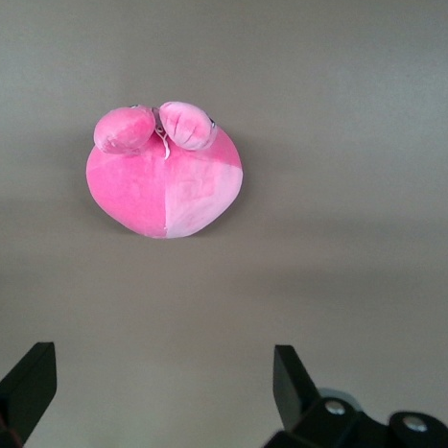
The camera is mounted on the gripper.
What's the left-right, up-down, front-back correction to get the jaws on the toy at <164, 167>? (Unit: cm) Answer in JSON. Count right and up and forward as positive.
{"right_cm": -1.6, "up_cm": 8.7, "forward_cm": 21.4}
